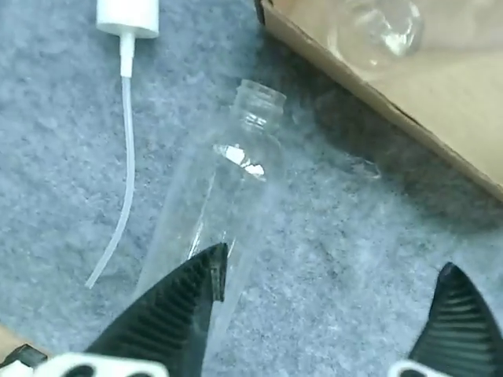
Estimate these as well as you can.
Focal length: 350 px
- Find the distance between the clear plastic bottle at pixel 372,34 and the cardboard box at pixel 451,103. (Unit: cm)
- approximately 4.3 cm
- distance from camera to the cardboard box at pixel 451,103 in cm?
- approximately 14.5 cm
